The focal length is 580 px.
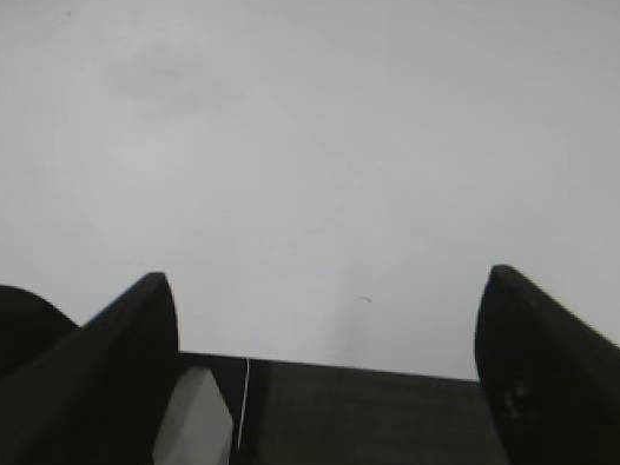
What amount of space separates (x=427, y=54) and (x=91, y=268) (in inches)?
8.34

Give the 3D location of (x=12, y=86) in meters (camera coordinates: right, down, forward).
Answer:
(-0.156, -0.077, 0.310)

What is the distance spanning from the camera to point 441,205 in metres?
0.308

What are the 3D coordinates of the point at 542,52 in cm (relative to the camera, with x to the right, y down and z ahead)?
(12.7, -9.8, 30.5)

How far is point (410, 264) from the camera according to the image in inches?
12.17

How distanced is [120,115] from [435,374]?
21.6 centimetres

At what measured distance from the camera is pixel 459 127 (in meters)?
0.307

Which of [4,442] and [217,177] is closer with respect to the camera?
[4,442]

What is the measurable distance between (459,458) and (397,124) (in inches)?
33.06

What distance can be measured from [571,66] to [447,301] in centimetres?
14.5

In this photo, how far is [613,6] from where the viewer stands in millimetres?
304

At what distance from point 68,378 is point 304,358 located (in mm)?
234

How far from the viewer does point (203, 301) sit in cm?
31.1

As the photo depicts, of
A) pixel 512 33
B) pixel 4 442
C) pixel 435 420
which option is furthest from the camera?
pixel 435 420

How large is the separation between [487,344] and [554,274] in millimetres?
215

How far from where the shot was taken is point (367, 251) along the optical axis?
12.18 inches

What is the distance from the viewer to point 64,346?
0.303ft

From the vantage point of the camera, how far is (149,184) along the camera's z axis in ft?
1.019

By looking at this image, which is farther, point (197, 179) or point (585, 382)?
point (197, 179)

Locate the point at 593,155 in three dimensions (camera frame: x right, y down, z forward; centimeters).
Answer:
(15.4, -4.1, 30.6)

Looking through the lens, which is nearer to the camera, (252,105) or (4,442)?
(4,442)

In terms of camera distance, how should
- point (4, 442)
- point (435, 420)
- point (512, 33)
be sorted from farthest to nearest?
point (435, 420) > point (512, 33) > point (4, 442)

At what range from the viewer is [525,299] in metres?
0.101
